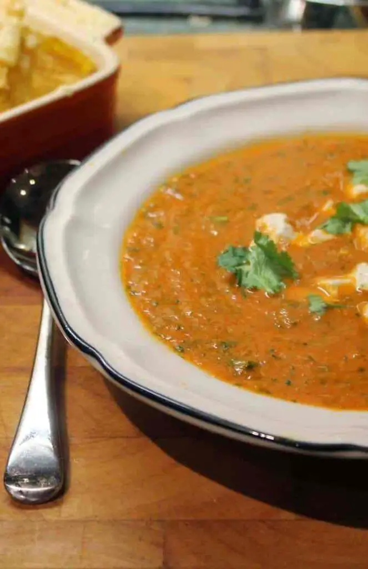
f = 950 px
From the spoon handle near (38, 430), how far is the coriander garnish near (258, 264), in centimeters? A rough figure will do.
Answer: 11
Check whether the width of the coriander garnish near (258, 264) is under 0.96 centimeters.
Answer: No.
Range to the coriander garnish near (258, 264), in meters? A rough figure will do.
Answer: 0.38
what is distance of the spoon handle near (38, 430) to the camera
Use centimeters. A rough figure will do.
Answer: 34
